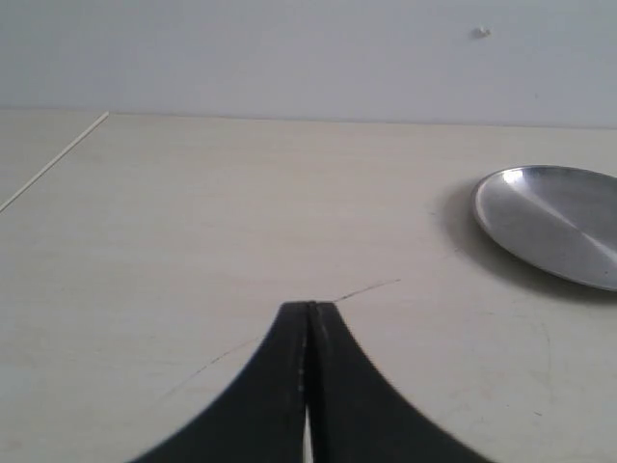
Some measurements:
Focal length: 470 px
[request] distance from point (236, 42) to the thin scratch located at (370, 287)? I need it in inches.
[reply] Roughly 15.8 in.
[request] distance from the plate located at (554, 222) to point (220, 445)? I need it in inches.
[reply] Roughly 18.8 in.
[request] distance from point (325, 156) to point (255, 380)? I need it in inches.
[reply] Roughly 20.5 in.
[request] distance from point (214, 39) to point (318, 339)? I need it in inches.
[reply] Roughly 23.9 in.
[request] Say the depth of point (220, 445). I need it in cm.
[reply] Roughly 6.1 cm.
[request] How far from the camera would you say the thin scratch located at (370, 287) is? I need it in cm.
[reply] Roughly 39.2 cm.
